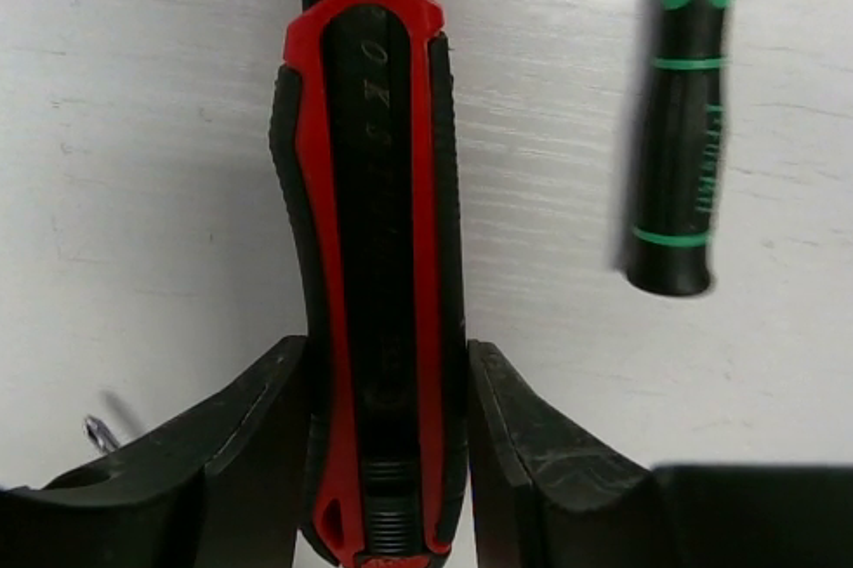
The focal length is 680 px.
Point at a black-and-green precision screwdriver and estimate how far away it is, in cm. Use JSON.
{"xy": [680, 134], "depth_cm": 13.4}
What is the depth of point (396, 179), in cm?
12.4
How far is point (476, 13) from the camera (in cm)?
13.4
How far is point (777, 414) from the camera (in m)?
0.184
